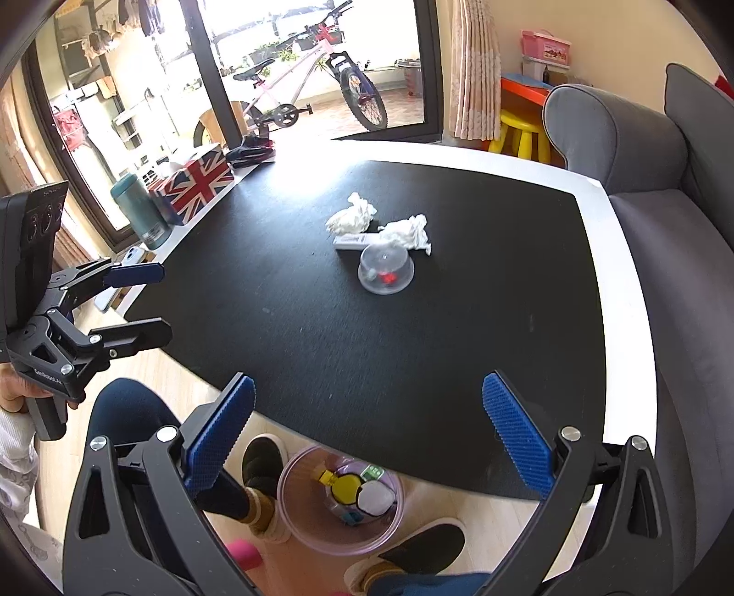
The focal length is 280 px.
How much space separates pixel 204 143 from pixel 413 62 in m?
1.74

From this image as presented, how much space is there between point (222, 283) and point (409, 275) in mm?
242

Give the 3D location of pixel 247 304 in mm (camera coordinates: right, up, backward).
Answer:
(-140, -8, -311)

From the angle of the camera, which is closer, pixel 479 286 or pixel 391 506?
pixel 479 286

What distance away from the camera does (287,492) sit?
1.291 ft

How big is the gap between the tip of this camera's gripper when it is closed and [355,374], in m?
0.12

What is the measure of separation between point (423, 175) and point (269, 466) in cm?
68.0

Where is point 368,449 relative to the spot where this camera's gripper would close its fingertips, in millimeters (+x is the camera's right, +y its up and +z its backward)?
(1, -84, -72)

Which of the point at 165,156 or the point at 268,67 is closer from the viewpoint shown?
the point at 268,67

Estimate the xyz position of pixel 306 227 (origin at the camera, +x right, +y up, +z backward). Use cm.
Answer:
(-8.3, 9.8, -38.2)

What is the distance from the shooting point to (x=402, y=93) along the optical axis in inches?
86.97

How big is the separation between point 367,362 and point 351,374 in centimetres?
1.8

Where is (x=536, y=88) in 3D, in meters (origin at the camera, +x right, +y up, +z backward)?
(0.714, 0.881, -0.777)

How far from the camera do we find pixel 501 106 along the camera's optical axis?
3.516 feet

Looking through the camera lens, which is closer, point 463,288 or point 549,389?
point 549,389

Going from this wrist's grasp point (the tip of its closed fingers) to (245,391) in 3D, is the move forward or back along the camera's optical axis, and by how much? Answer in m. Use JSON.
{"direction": "back", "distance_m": 0.029}

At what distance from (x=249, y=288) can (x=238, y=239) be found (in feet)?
0.38

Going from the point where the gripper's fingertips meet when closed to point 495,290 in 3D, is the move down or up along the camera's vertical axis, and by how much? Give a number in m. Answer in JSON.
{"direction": "up", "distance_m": 0.044}

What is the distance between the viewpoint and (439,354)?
24.2 centimetres

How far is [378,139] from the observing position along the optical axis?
1.38 metres

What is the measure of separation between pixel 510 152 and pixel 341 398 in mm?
1552

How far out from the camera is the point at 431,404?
21.7 cm

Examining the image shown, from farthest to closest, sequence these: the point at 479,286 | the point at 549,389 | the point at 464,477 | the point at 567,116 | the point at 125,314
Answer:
the point at 567,116 > the point at 125,314 > the point at 479,286 > the point at 549,389 > the point at 464,477

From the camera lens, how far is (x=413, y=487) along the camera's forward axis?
52.4cm

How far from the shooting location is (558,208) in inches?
13.38

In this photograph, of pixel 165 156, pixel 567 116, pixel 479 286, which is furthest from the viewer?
pixel 165 156

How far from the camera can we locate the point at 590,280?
0.847 ft
